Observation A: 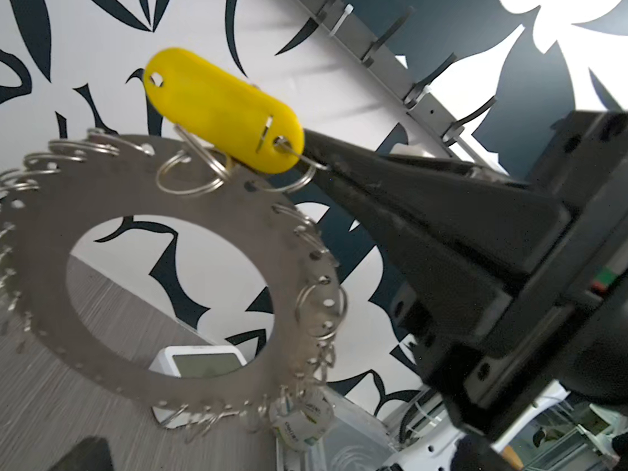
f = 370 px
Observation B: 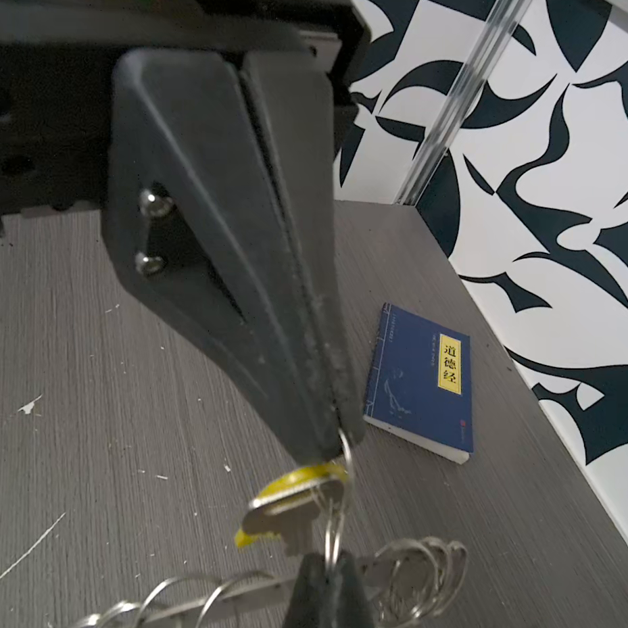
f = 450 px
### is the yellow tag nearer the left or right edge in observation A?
left

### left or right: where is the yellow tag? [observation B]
right

